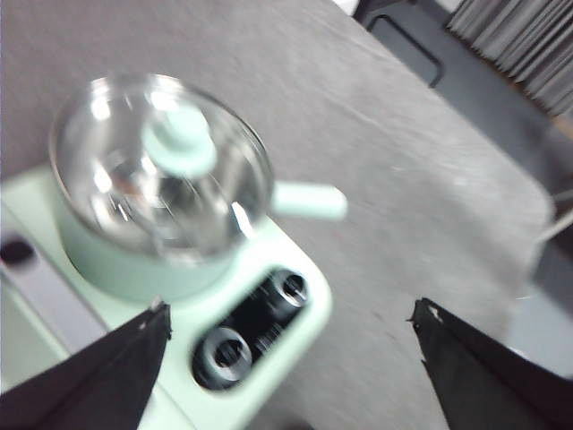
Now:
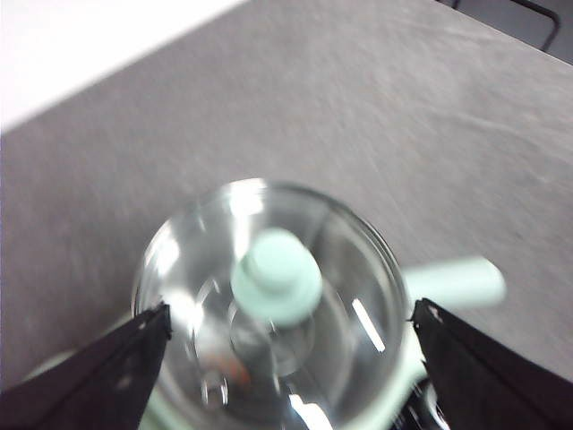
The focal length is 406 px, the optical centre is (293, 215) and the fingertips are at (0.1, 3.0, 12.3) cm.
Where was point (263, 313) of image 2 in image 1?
[163, 163]
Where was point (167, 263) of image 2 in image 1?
[101, 115]
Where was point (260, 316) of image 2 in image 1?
[159, 168]
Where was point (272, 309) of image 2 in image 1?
[172, 162]
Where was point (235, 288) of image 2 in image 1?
[146, 143]
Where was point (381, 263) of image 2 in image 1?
[262, 170]
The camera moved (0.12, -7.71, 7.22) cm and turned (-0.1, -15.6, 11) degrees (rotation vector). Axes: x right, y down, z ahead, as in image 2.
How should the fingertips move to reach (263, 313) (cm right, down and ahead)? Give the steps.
In image 1: (163, 163)
Lens distortion: small
Without the rotation = (163, 163) rotated by (0.1, 15.6, -11) degrees = (270, 179)
Parallax in y = 179 - 313 = -134 px
Pixels from centre = 179 - 215 = -36 px
Depth = (focal length * move down - pixels from centre * move ahead) / parallax = (406 * (-7.71) - (-36) * 7.22) / (-134) = (-3130.26 - (-259.92)) / (-134) = -2870.34 / (-134) = 21.4 cm
Right of the camera = (x - centre x) * depth / focal length = (263 - 293) * 21.4 / 406 = -1.6 cm
Down from the camera = (y - centre y) * depth / focal length = (313 - 215) * 21.4 / 406 = 5.2 cm
From the fingertips = (right, down, depth) - fingertips = (-1.6, 5.2, 21.4) - (0.1, 3.0, 12.3) = (-1.7, 2.2, 9.1) cm
Between the fingers? no
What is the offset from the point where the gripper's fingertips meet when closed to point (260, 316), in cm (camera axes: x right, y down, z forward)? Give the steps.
In image 1: (159, 168)
Lens distortion: small
Without the rotation = (159, 168) rotated by (0.1, 15.6, -11) degrees = (267, 185)
Parallax in y = 185 - 316 = -131 px
Pixels from centre = 185 - 215 = -30 px
Depth = (focal length * move down - pixels from centre * move ahead) / parallax = (406 * (-7.71) - (-30) * 7.22) / (-131) = (-3130.26 - (-216.6)) / (-131) = -2913.66 / (-131) = 22.2 cm
Right of the camera = (x - centre x) * depth / focal length = (260 - 293) * 22.2 / 406 = -1.8 cm
Down from the camera = (y - centre y) * depth / focal length = (316 - 215) * 22.2 / 406 = 5.5 cm
From the fingertips = (right, down, depth) - fingertips = (-1.8, 5.5, 22.2) - (0.1, 3.0, 12.3) = (-1.9, 2.5, 9.9) cm
Between the fingers? no
